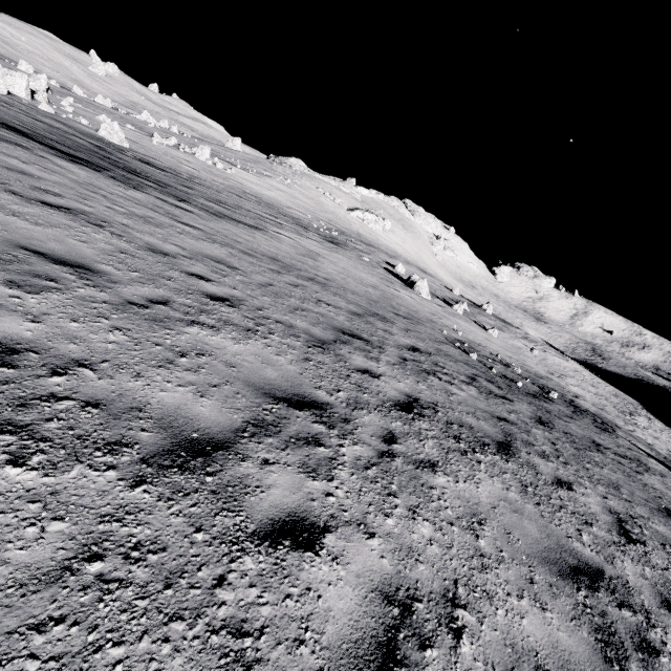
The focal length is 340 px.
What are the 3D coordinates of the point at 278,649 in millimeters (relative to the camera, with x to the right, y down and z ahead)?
(-349, 1919, 2051)

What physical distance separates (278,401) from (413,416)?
8.61 feet

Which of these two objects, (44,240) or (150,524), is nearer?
(150,524)

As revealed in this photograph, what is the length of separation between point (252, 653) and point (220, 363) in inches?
124

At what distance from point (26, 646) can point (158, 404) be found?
196cm

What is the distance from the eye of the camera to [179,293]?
5.95 metres

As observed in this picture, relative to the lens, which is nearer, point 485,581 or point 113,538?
point 113,538

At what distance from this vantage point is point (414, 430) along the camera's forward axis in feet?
17.8

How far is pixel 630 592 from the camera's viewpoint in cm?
423

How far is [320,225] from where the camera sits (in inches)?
1403

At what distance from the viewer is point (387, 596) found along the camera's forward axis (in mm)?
2686

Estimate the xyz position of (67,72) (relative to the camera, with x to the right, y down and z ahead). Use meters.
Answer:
(-57.94, -56.80, 72.56)

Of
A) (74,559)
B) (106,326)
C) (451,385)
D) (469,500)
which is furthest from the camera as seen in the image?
(451,385)

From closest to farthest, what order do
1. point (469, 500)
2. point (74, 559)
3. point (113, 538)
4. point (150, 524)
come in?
point (74, 559) → point (113, 538) → point (150, 524) → point (469, 500)

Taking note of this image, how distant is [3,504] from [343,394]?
13.0ft

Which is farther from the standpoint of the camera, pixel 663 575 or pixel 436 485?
pixel 663 575

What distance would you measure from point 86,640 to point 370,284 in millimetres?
18375

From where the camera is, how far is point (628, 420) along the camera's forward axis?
2392 centimetres

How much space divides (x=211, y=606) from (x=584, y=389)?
31.8 metres

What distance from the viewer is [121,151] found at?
65.6 feet

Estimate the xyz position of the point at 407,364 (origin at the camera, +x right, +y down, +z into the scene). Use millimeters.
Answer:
(1809, 726, 8453)

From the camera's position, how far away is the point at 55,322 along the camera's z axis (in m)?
3.74

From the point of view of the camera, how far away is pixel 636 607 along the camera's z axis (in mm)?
4031
